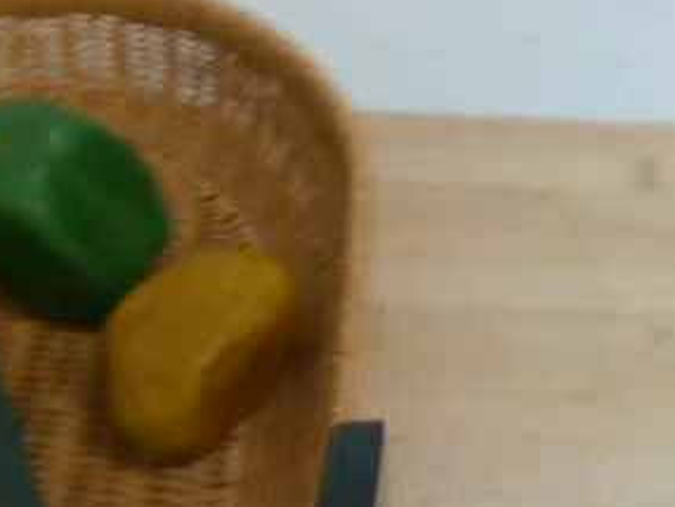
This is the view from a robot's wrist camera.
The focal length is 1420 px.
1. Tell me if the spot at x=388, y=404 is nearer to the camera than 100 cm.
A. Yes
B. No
A. Yes
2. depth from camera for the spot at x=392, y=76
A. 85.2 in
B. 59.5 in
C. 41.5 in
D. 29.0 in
D. 29.0 in
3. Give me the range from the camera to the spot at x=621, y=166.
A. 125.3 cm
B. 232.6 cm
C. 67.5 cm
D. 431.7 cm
C. 67.5 cm
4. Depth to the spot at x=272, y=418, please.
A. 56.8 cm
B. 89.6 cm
A. 56.8 cm
